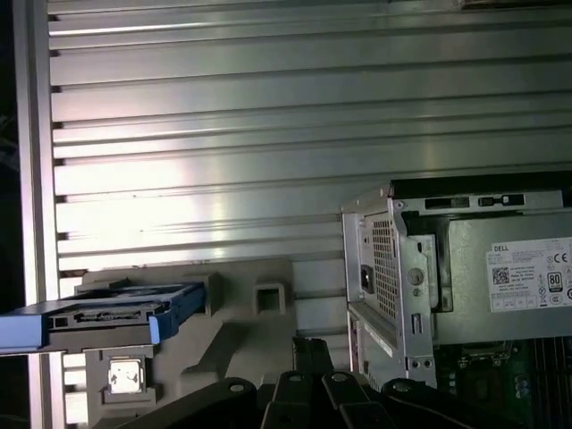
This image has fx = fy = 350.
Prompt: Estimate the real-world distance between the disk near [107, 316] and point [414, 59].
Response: The distance is about 38.5cm.

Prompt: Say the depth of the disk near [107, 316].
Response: The disk near [107, 316] sits about 21.7cm away.

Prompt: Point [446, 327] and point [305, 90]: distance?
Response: Straight line: 27.7cm.

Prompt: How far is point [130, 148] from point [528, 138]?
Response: Roughly 43.5cm in a straight line.

